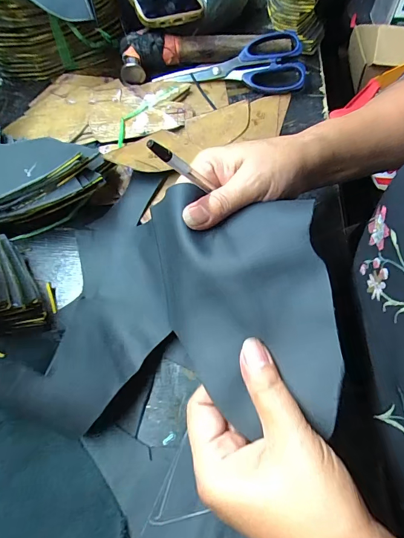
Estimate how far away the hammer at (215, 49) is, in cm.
46.1
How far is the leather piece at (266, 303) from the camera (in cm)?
23.5
